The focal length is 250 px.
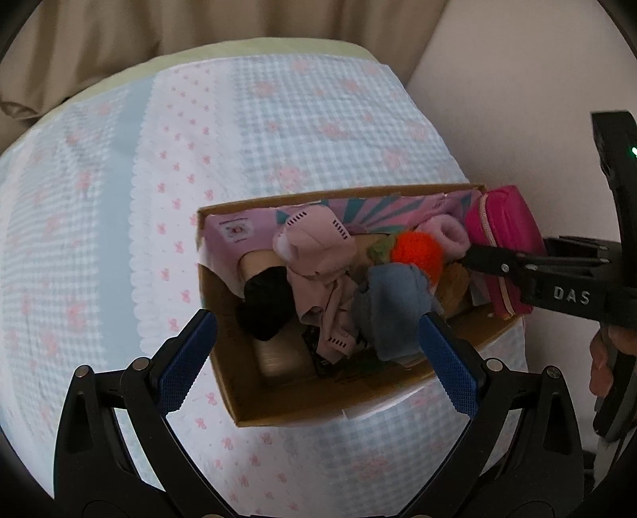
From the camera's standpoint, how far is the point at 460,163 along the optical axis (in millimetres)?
535

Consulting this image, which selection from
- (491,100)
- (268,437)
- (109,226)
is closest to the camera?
(268,437)

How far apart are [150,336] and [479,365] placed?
12.05 inches

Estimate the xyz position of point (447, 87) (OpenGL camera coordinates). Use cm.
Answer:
(33.9, 42.7, -48.0)

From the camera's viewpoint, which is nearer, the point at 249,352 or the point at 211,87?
the point at 249,352

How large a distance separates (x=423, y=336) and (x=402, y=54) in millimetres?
714

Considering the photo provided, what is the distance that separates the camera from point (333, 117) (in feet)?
1.38

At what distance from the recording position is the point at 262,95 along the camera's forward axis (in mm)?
427

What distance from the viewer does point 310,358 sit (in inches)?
9.42

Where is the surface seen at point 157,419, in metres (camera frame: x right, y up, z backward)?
(-0.043, -0.045, -0.042)

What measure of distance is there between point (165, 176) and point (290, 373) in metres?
0.33

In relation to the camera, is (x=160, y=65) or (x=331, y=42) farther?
(x=331, y=42)

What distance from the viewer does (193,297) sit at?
0.26m

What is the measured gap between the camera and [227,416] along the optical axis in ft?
0.67

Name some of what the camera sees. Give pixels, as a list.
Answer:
- black sock (267, 303)
- cardboard box (279, 414)
- blue-grey cloth (392, 307)
- rolled pink sock (448, 235)
- magenta zip pouch (502, 243)
- orange pompom (418, 251)

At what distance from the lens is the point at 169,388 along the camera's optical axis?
2.41 inches

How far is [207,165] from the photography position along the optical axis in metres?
0.33

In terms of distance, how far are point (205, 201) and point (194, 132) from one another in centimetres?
16.5
